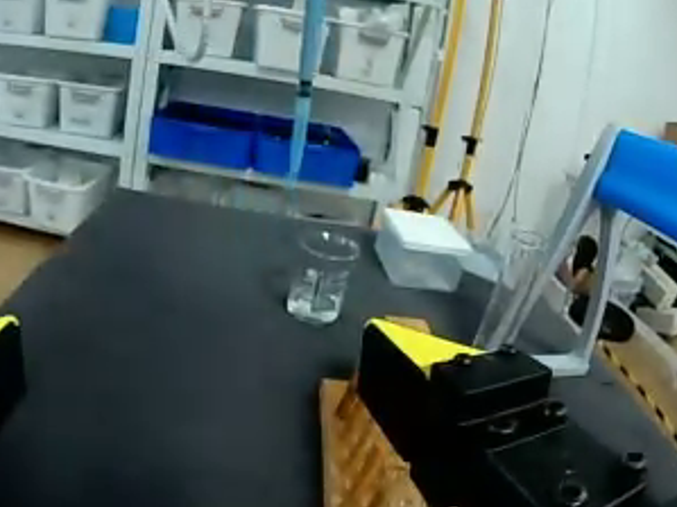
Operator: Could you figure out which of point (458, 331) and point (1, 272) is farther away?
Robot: Point (1, 272).
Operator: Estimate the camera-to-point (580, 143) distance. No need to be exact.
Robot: About 2.7 meters.
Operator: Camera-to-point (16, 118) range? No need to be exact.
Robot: About 1.7 meters.
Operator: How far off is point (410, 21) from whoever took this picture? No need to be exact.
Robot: About 2.1 meters.
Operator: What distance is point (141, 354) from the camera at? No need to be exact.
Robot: About 0.4 meters.
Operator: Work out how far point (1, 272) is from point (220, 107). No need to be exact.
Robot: About 1.3 meters.
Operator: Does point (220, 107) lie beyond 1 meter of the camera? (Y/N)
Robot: Y.
